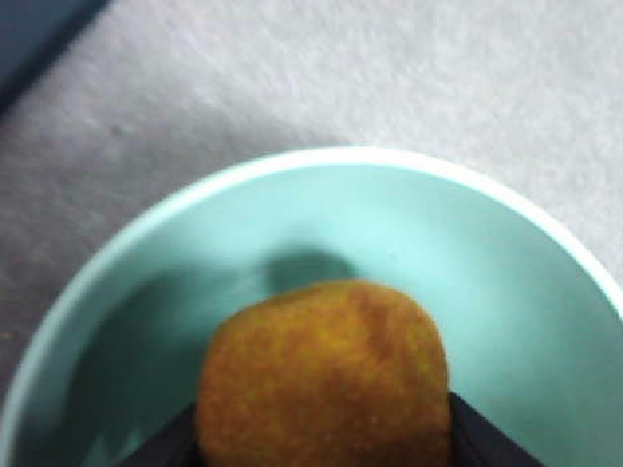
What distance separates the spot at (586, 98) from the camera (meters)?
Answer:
0.191
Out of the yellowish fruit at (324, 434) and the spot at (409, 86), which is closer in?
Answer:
yellowish fruit at (324, 434)
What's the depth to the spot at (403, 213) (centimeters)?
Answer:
13.4
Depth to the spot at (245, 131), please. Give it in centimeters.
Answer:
17.5
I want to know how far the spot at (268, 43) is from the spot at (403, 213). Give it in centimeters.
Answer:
7.7
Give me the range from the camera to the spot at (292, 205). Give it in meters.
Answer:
0.129
